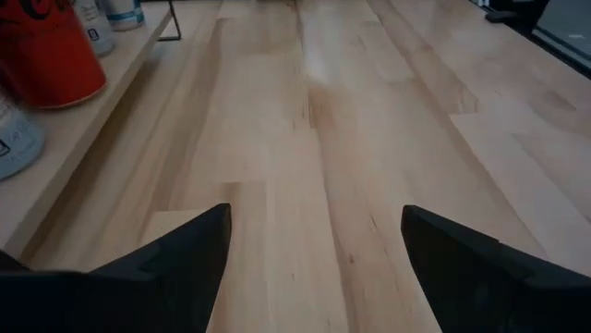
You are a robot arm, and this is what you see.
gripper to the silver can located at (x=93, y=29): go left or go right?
left
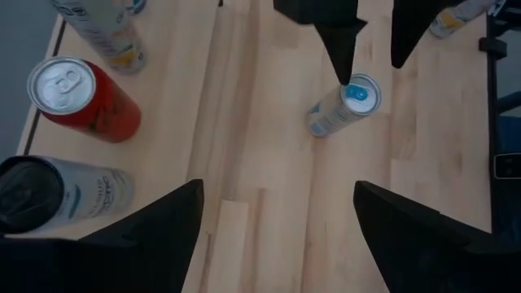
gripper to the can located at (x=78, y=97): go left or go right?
left
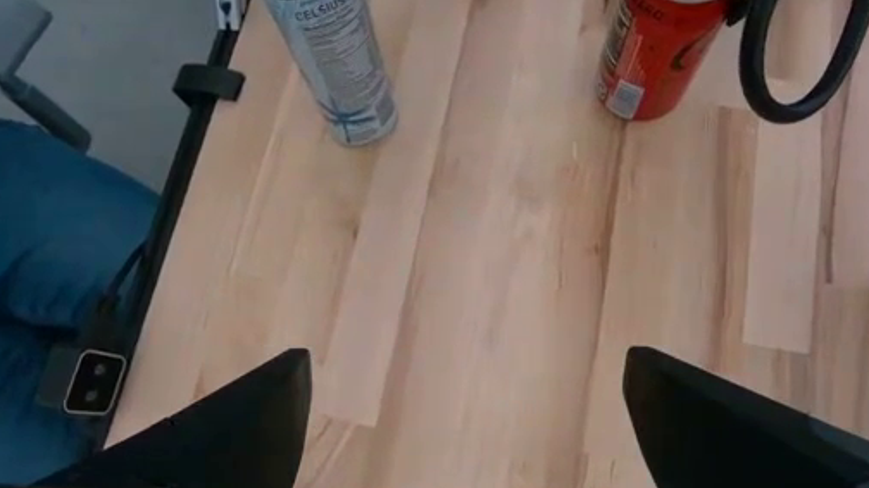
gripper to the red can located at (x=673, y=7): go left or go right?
right
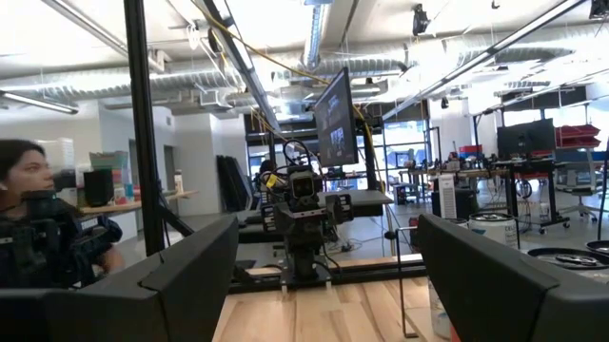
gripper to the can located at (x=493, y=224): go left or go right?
right
